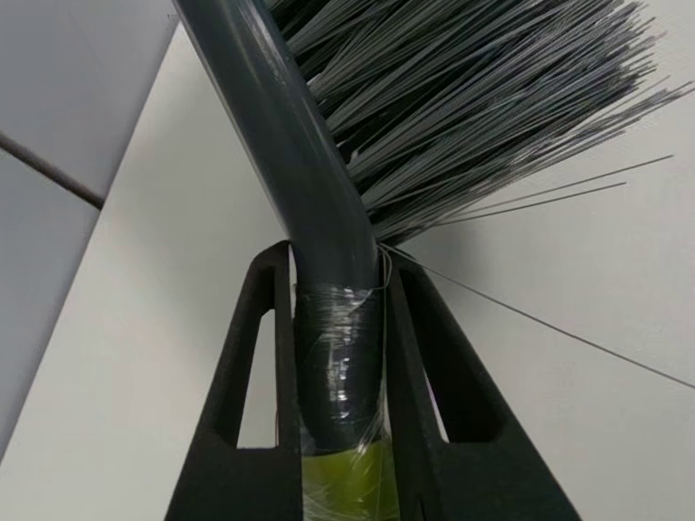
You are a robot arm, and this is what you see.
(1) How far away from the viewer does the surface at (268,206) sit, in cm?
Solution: About 22.1cm.
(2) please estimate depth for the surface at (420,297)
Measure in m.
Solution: About 0.133m.
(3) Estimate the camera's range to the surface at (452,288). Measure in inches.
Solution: About 7.4in.
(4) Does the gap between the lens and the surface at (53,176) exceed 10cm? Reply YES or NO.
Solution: YES.
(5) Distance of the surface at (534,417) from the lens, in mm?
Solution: About 168mm.
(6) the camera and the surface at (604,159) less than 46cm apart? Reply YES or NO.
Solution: YES.
